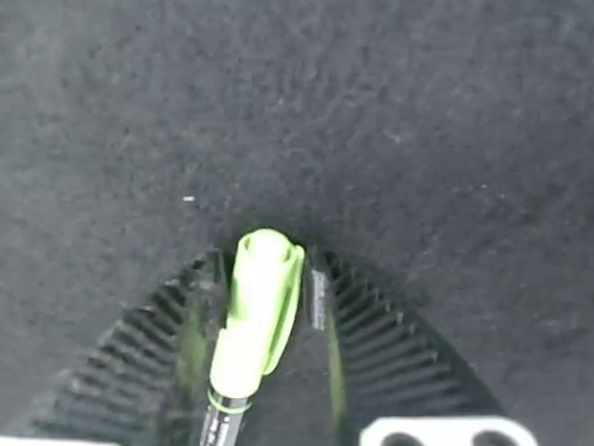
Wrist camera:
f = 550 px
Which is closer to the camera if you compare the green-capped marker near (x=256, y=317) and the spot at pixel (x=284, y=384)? the green-capped marker near (x=256, y=317)
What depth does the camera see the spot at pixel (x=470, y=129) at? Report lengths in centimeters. 10.6 centimeters
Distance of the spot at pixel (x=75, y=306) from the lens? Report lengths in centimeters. 13.7 centimeters
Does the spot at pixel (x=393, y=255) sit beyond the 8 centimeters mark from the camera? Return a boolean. true
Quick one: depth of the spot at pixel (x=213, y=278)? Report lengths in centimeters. 11.5 centimeters
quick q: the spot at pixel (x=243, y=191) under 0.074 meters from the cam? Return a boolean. false
